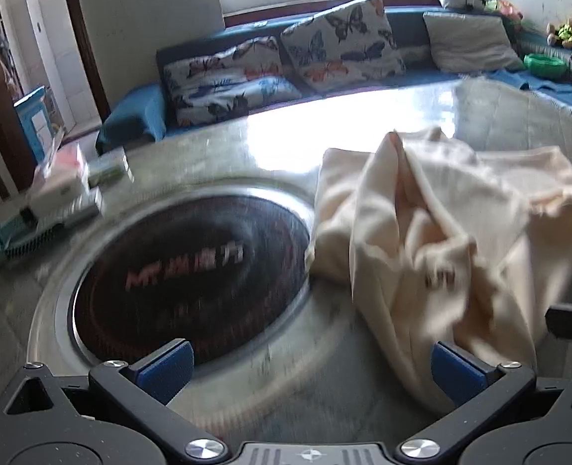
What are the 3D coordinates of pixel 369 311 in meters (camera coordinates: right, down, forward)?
(0.046, 0.044, 0.197)

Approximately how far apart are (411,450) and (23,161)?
2743mm

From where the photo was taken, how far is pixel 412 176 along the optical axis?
0.30m

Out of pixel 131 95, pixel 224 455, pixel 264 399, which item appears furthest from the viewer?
pixel 131 95

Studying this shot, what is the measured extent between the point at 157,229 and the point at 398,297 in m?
0.26

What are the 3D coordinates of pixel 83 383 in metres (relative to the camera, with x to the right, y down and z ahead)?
(-0.058, 0.041, 0.085)

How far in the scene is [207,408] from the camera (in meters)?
0.20

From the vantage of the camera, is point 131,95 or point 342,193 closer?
point 342,193

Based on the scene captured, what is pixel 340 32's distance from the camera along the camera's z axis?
1.76 metres

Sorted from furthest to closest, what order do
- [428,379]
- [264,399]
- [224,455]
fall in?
1. [264,399]
2. [428,379]
3. [224,455]

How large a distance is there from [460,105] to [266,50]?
1.52 m

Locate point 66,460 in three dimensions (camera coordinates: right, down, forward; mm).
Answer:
(-43, 42, 50)

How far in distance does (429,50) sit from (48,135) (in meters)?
3.26

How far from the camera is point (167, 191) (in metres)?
0.43

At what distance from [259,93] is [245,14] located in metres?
0.87

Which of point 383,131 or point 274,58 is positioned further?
point 274,58

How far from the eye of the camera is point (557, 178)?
0.31 meters

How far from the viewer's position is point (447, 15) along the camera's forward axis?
1.80 m

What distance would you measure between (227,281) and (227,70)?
170.8cm

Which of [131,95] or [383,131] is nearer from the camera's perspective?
[383,131]

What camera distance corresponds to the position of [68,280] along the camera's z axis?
0.33m

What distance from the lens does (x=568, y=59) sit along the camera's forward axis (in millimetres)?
1486

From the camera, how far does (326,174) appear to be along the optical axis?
14.58 inches
